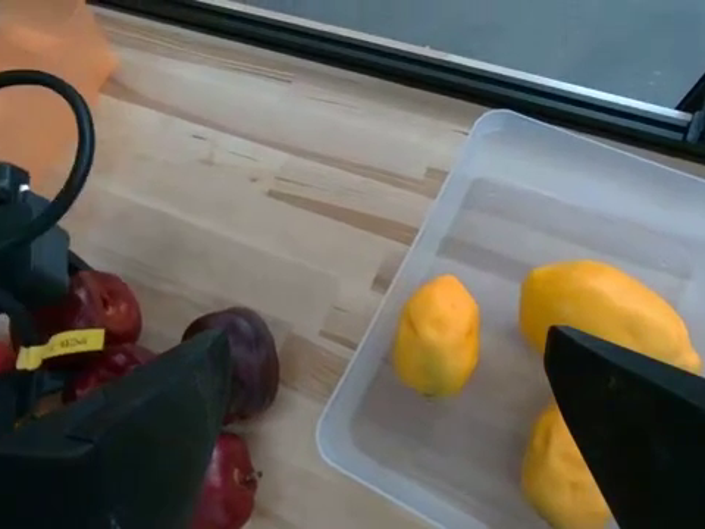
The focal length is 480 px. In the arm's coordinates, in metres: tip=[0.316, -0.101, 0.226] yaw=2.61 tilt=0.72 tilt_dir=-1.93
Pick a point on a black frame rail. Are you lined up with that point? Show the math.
Black frame rail: at (460, 71)
Spot straight below the gripper: (419, 407)
Gap right in the picture ≈ 0.048 m
Gap up in the picture ≈ 0.274 m
Picture right, in the arm's axes = (cos(yaw), sin(yaw)) = (cos(2.61), sin(2.61)) = (-0.862, 0.507)
Picture up, in the arm's axes = (-sin(yaw), cos(yaw)) = (-0.507, -0.862)
Move = gap right × picture right + gap up × picture up = 0.048 × (-0.862, 0.507) + 0.274 × (-0.507, -0.862) = (-0.180, -0.212) m
New position = tip + move = (0.316, -0.101) + (-0.180, -0.212) = (0.136, -0.313) m
Length of the move = √((-0.180)² + (-0.212)²) = 0.278 m
Lined up (within 0.02 m)? 0.278 ≥ 0.02, so no
